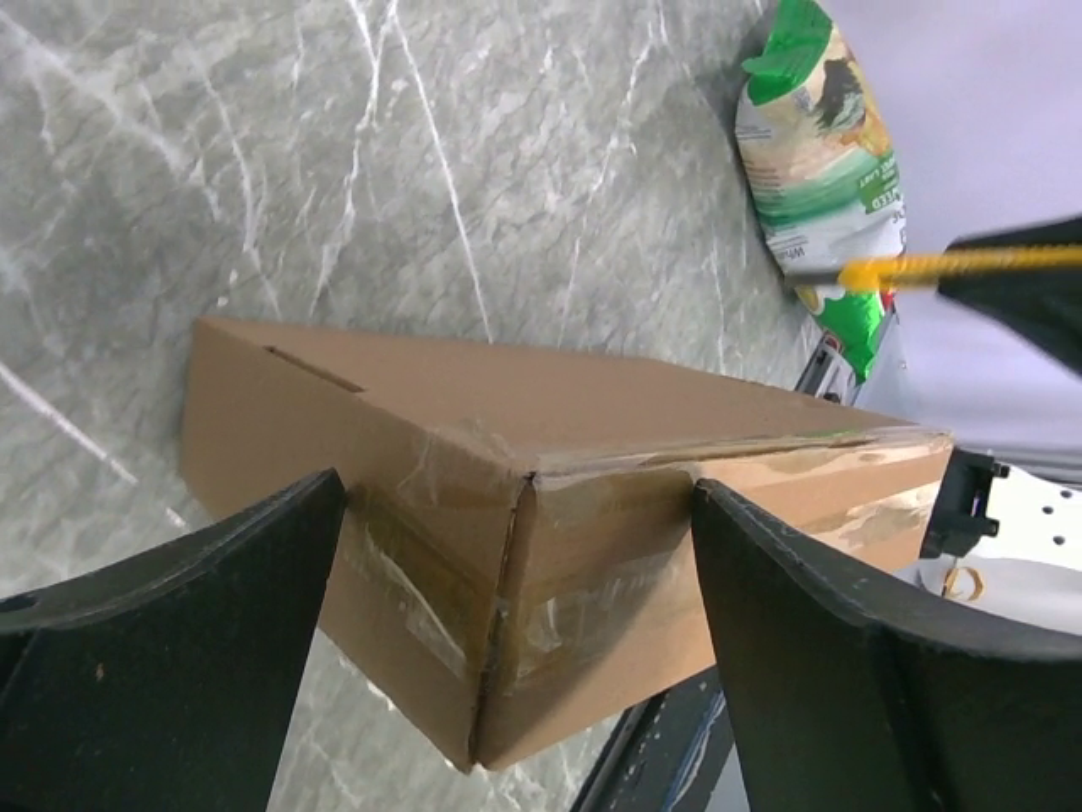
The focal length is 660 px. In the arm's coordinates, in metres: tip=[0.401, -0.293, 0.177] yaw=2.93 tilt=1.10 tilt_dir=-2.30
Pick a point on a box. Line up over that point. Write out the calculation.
Box: pixel (513, 591)
Spot straight below the gripper: (512, 488)
Offset right in the image ≈ -0.021 m
Offset up in the image ≈ -0.015 m
Image right, in the arm's axes = (cos(yaw), sin(yaw)) = (cos(2.93), sin(2.93)) = (-0.978, 0.210)
Image up, in the arm's axes = (-sin(yaw), cos(yaw)) = (-0.210, -0.978)
Move = offset right · image right + offset up · image up = -0.021 · (-0.978, 0.210) + (-0.015) · (-0.210, -0.978) = (0.024, 0.010) m
Target = tip + move = (0.401, -0.293) + (0.024, 0.010) = (0.425, -0.283) m
Distance to move = √(0.024² + 0.010²) = 0.026 m
Lined up before moving (within 0.02 m)? 0.026 ≥ 0.02, so no
